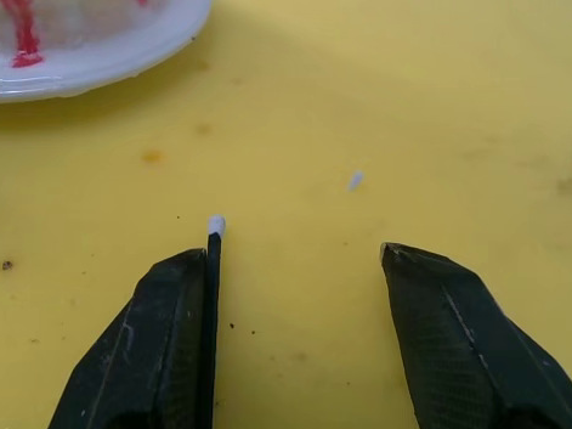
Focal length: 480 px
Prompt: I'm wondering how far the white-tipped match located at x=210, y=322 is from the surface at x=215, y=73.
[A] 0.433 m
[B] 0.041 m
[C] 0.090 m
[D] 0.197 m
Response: [C]

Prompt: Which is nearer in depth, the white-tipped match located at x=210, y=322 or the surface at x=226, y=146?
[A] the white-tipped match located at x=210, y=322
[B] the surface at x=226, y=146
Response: [A]

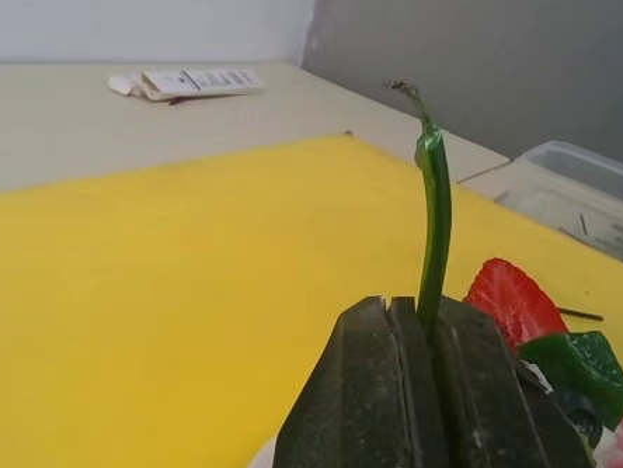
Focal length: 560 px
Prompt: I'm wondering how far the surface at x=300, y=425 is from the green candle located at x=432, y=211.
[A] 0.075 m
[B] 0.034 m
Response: [B]

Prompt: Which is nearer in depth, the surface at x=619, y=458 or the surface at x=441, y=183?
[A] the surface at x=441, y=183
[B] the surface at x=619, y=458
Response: [A]

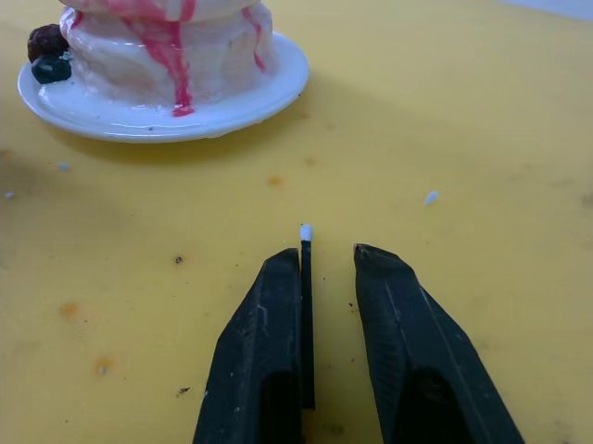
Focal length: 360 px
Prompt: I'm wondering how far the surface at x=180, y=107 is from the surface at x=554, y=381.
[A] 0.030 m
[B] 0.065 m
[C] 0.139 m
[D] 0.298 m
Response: [C]

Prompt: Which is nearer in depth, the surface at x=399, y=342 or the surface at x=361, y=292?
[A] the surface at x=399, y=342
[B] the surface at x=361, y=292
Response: [A]

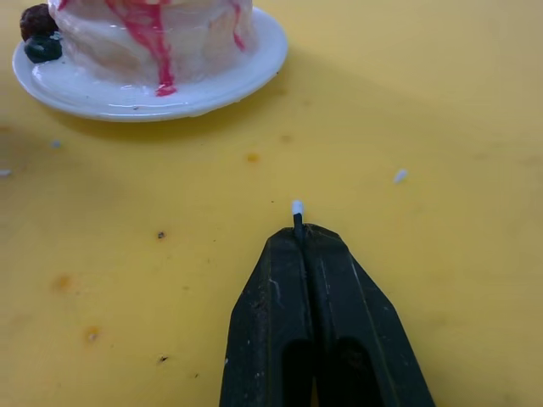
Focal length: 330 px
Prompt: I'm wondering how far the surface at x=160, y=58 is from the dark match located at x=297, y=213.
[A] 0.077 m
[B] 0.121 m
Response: [A]

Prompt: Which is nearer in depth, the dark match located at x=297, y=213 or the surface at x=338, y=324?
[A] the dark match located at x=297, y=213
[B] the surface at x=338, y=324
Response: [B]

